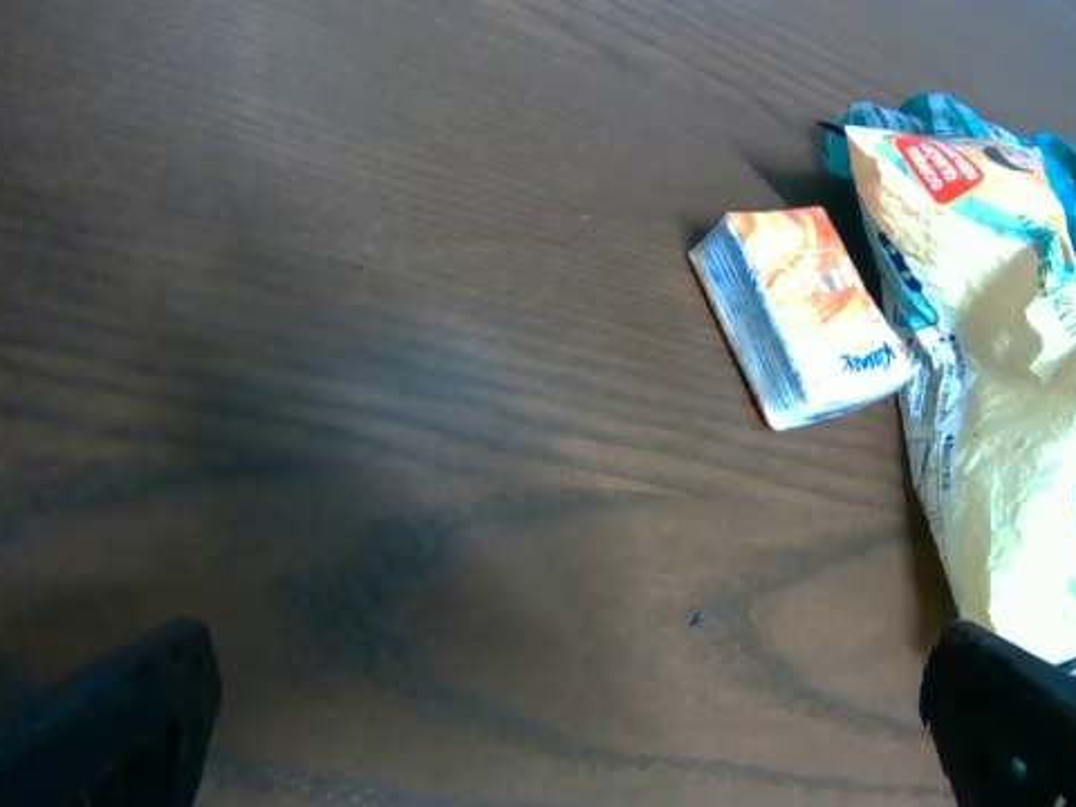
| the packet located at [821, 357]_width | 0.052 m |
| true length of the packet located at [821, 357] | 0.073 m |
| the snack bag located at [1021, 402]–the packet located at [821, 357] distance | 0.072 m |
| the snack bag located at [1021, 402] z distance from camera | 0.242 m |
| lens-to-packet located at [821, 357] distance | 0.234 m |
